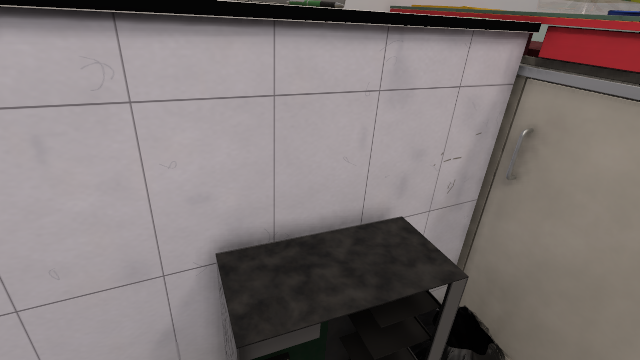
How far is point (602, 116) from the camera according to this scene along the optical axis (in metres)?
0.648

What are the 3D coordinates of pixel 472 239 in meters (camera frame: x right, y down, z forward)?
(0.439, 0.171, 0.976)

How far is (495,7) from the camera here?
1.351 meters

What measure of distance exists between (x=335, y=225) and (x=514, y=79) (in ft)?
1.739

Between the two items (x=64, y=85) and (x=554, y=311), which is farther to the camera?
(x=554, y=311)

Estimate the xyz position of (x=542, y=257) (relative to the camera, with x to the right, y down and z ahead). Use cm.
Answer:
(52.2, 18.2, 79.5)

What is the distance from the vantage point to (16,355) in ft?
1.785

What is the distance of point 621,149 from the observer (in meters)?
0.629

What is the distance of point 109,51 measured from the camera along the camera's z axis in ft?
1.393

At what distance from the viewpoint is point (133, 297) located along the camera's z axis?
1.940ft

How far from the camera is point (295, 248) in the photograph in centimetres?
62.7

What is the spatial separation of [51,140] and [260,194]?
307mm

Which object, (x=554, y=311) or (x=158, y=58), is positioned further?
(x=554, y=311)

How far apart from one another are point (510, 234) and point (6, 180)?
3.262ft

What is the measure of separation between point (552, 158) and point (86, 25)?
86.8 centimetres

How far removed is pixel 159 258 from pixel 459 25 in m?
0.676

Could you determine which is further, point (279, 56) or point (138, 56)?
point (279, 56)

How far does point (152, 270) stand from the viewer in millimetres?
585

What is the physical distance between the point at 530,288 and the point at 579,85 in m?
0.483

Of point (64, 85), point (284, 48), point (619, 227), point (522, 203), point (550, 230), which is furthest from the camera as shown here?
point (522, 203)

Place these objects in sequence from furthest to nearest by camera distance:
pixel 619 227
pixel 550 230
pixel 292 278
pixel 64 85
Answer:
pixel 550 230 → pixel 619 227 → pixel 292 278 → pixel 64 85

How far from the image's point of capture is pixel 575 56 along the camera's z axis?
2.222ft

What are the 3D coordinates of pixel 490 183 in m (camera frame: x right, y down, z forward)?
(0.450, 0.009, 0.894)
